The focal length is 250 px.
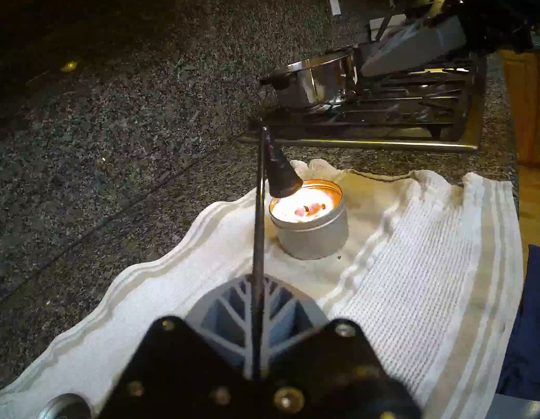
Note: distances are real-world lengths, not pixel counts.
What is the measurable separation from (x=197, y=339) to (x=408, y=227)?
0.251m

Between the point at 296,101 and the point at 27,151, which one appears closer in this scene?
the point at 27,151

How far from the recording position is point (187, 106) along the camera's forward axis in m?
0.583

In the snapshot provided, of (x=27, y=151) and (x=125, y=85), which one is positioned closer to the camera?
(x=27, y=151)

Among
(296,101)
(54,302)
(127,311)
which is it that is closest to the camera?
(127,311)

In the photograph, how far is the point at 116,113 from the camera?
0.471 metres

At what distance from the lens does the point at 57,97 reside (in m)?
0.384

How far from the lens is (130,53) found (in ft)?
1.513

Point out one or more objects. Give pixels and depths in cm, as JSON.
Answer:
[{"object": "steel pot", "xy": [317, 82], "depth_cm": 52.5}]

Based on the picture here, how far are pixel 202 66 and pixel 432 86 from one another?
1.823ft

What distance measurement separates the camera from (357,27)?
3.594 feet

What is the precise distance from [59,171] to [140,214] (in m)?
0.174

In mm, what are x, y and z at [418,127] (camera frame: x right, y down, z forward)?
(256, -141, 417)

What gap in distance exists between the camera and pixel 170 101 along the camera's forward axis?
0.551 m

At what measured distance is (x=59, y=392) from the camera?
194 mm

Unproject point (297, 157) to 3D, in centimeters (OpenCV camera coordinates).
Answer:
(5.6, -10.1, 49.0)

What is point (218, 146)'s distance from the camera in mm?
674

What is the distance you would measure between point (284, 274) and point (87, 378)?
227mm
